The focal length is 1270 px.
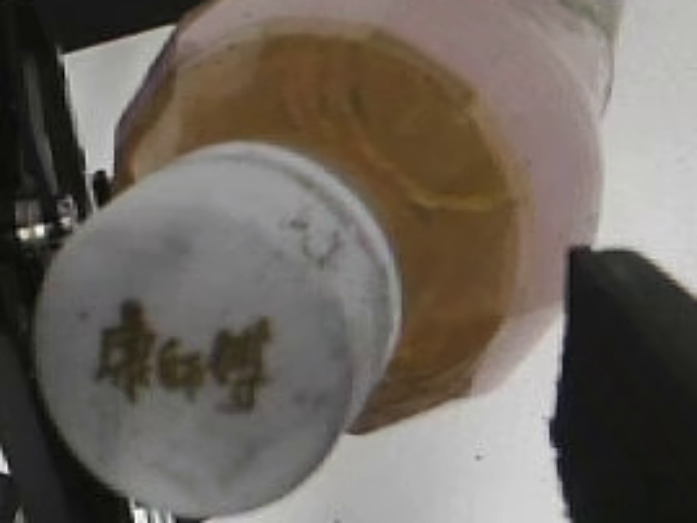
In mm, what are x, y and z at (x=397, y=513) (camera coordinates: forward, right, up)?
(365, 13, -68)

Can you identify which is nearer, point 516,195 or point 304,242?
point 304,242

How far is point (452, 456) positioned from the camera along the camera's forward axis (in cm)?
35.6

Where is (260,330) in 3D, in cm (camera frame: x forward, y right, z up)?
(11.2, -0.8, -0.6)

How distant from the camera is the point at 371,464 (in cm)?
36.1

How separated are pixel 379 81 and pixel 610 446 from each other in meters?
0.05

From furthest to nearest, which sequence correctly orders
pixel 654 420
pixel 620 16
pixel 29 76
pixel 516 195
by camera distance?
pixel 620 16 → pixel 29 76 → pixel 516 195 → pixel 654 420

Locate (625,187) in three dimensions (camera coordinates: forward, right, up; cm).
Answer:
(32.5, 6.9, 1.9)

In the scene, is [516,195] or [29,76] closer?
[516,195]

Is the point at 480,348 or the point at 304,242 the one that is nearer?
the point at 304,242

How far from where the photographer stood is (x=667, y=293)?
110 millimetres

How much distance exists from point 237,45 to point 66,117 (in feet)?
0.20

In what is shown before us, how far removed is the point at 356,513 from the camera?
36.7cm

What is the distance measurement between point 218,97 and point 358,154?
0.02 m

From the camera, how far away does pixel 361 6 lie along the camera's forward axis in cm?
15.4

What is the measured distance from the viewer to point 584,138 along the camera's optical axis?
171 millimetres

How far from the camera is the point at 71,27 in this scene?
0.649ft

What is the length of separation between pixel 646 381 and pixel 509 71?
6.3cm

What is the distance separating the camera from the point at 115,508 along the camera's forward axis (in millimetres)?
220

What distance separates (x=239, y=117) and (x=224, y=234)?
1.71 inches

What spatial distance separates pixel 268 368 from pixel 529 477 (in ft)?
0.82

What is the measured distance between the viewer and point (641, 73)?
1.039 feet

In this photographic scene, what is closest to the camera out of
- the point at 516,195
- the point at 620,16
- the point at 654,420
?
the point at 654,420
